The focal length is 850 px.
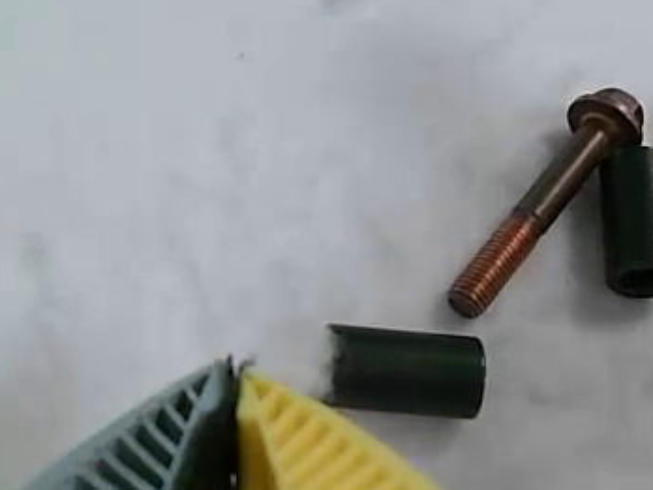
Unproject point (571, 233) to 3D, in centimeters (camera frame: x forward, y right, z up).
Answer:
(21.5, 6.1, 0.3)

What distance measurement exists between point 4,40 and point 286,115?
0.083m

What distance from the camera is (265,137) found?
0.729 feet

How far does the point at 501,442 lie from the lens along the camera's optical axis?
18.9 centimetres

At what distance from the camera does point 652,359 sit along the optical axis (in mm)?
201

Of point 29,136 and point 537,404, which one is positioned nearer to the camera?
point 537,404

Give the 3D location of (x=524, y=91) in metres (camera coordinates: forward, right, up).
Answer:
(0.236, 0.055, 0.043)

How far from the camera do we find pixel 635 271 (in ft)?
0.679

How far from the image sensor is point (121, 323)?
195 millimetres

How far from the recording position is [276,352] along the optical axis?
195 mm

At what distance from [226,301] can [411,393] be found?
0.049 metres

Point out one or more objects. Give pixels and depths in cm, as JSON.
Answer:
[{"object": "lone sleeve", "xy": [408, 372], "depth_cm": 18.0}]

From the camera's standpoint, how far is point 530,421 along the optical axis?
0.192 meters

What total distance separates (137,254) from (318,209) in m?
0.046

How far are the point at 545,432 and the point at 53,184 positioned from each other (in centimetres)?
13.1

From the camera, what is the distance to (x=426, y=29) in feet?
0.801

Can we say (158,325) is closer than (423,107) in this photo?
Yes
